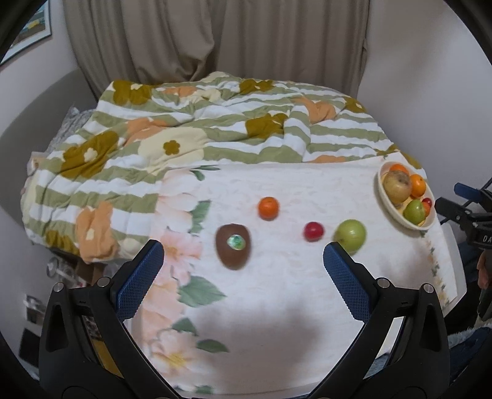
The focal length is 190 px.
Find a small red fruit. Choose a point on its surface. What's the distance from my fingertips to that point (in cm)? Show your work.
Where the fingertips would meet: at (244, 237), depth ~ 13.1 cm
Small red fruit: at (314, 231), depth ~ 27.9 cm
Ahead = object depth - fingertip depth = 27.9 - 13.1 = 14.8 cm
Right of the fingertips ~ 10.9 cm
Down from the fingertips ~ 3.4 cm
Straight-line distance = sqrt(ahead**2 + right**2 + down**2) = sqrt(14.8**2 + 10.9**2 + 3.4**2) = 18.7 cm
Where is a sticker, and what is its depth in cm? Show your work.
Position in the image: (233, 246)
Edges: (230, 236), (243, 249)
Apparent span = sqrt((243 - 230)**2 + (249 - 236)**2) = 18 px
Actual span ~ 2.5 cm
Depth = focal length * actual span / apparent span = 190 * 2.5 / 18 = 26.4 cm
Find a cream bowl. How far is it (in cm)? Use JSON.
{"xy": [400, 216], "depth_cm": 27.2}
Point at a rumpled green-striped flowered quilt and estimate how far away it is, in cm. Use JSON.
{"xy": [197, 132], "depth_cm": 70.7}
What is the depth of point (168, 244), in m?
0.284
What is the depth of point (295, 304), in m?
0.228
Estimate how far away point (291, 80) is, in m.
1.263
